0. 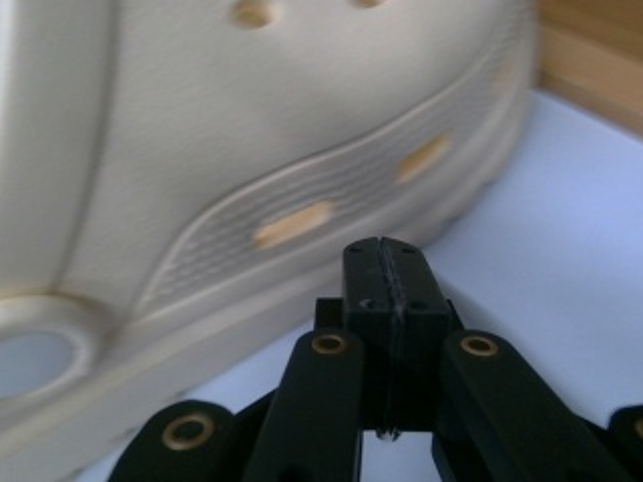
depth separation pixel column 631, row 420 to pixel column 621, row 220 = 7.2 cm
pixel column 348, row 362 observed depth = 6.5 cm
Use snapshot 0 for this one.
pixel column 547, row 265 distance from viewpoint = 12.6 cm
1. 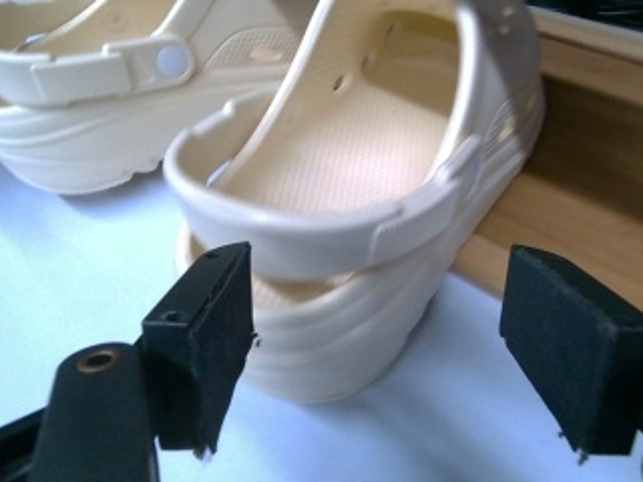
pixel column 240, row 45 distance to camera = 23.3 cm
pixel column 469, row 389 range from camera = 17.3 cm
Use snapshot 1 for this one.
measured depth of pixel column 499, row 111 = 17.6 cm
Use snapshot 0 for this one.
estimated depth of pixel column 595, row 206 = 13.1 cm
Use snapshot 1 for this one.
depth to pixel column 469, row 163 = 14.7 cm
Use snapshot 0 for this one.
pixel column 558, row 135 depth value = 14.4 cm
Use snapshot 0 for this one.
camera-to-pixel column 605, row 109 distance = 14.1 cm
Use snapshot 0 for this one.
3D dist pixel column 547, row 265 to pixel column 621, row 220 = 2.8 cm
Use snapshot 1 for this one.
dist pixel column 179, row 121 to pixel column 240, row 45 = 5.2 cm
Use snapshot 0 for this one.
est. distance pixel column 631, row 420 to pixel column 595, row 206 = 9.4 cm
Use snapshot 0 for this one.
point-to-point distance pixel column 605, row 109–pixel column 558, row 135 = 1.7 cm
